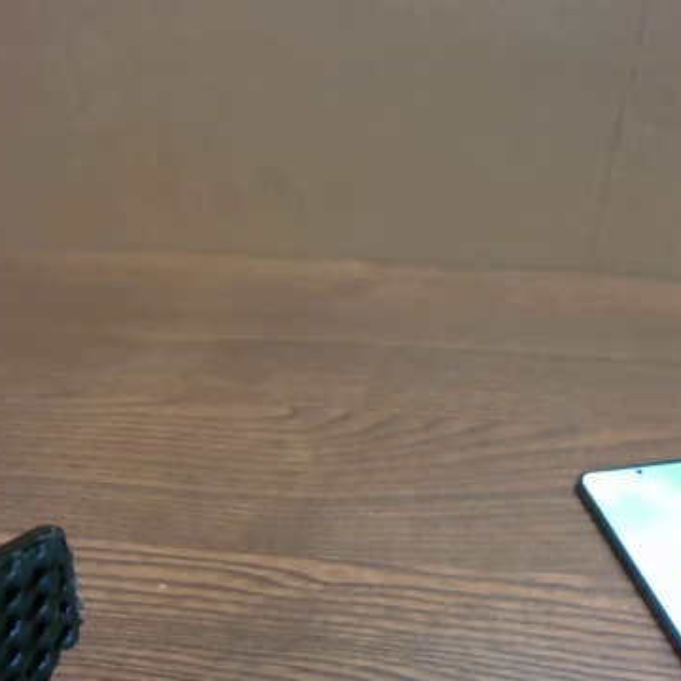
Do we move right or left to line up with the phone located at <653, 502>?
right
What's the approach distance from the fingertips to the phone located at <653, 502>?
18.4 centimeters
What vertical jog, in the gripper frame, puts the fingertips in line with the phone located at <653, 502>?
down 14.8 centimeters
